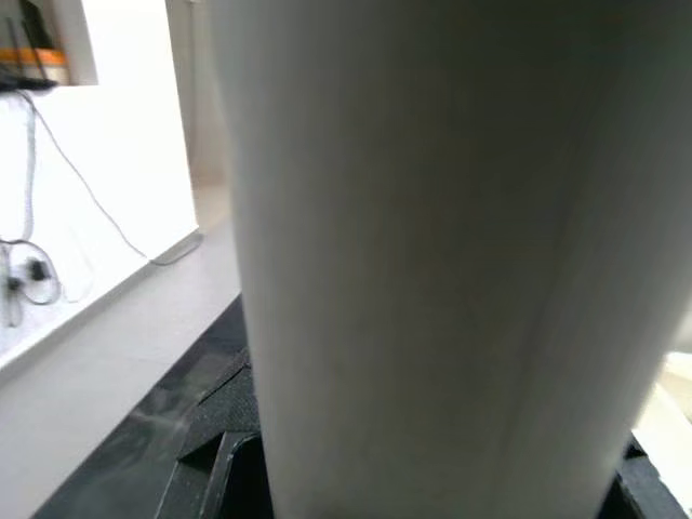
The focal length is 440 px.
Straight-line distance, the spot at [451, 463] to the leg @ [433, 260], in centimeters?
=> It comes to 3.1 centimeters.
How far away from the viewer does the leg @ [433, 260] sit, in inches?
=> Maybe 2.1 inches.
